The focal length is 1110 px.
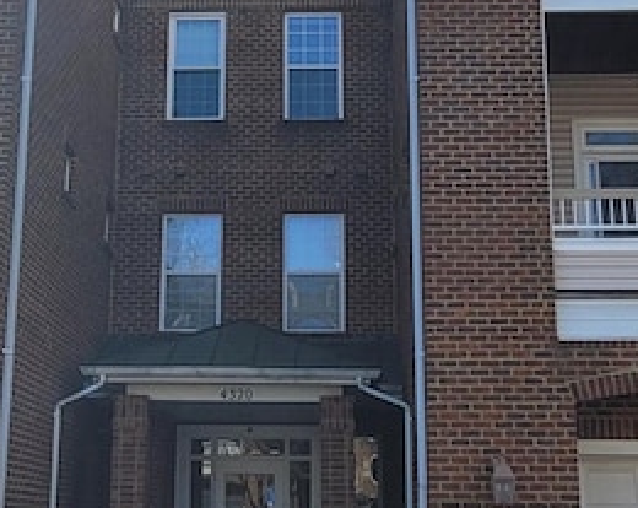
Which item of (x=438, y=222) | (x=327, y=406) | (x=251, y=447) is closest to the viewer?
(x=438, y=222)

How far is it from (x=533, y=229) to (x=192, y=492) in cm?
725

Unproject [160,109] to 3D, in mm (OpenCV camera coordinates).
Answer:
(-2489, -2277, 17276)

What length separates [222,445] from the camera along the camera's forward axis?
16.5 metres

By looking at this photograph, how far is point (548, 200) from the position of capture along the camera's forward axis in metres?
11.8

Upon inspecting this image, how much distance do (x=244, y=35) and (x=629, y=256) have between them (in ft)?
26.5

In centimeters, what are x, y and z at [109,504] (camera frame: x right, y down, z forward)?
(-277, 329, 1479)

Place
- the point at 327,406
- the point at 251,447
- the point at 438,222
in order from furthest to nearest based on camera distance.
the point at 251,447, the point at 327,406, the point at 438,222

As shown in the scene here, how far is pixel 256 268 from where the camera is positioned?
16.7 meters

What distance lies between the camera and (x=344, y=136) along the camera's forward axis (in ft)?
56.4

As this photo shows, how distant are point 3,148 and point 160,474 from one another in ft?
18.0

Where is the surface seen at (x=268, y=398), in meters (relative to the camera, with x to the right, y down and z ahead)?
(-0.64, 1.81, 14.11)

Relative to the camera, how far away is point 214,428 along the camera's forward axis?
16.4 metres

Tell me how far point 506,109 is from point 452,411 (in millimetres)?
3272

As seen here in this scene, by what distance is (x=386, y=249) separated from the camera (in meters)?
16.7

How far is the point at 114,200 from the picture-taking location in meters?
16.7

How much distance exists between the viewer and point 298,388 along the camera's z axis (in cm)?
1396

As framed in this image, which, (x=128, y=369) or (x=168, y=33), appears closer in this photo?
(x=128, y=369)

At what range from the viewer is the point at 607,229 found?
38.7 feet

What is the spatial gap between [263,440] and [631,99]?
23.2ft

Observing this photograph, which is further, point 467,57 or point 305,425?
point 305,425

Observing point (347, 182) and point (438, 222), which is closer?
point (438, 222)

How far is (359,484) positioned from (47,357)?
15.9 feet
